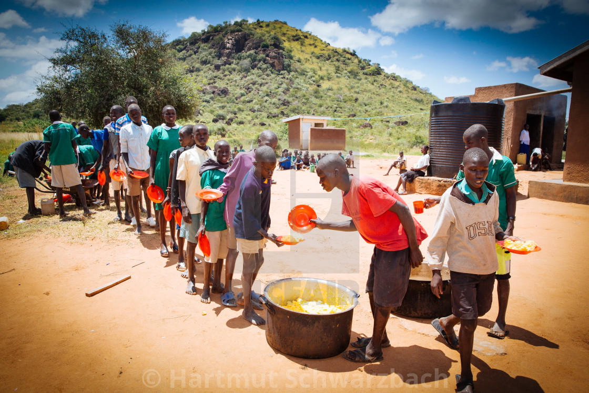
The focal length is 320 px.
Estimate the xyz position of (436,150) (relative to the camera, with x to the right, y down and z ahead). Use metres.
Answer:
(3.95, -1.27, 9.05)

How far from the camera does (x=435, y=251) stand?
2492 millimetres

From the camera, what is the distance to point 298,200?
32.0 ft

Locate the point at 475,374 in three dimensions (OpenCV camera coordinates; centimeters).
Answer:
(144, 142, 260)

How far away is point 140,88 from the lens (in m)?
14.7

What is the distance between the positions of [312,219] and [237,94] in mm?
52189

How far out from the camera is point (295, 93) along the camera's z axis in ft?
170

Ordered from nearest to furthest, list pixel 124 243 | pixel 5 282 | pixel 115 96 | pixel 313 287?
pixel 313 287, pixel 5 282, pixel 124 243, pixel 115 96

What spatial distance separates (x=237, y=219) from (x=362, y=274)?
2.24m

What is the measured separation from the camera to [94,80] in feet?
45.9

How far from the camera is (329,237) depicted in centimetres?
633

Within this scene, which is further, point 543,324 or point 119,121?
point 119,121

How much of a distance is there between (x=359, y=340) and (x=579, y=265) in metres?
3.94

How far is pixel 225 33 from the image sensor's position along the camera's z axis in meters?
78.9

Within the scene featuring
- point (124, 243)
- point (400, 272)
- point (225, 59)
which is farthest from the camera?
point (225, 59)

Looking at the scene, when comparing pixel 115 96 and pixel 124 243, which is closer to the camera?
pixel 124 243

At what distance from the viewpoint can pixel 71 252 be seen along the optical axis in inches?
203

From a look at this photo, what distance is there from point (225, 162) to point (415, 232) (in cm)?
228

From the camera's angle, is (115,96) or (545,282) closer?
(545,282)

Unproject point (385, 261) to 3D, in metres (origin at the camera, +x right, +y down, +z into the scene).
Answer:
(0.74, 0.52, 2.62)

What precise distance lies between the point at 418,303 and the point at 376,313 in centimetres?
93

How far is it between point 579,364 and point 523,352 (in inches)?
15.5

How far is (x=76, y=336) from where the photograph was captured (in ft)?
9.96
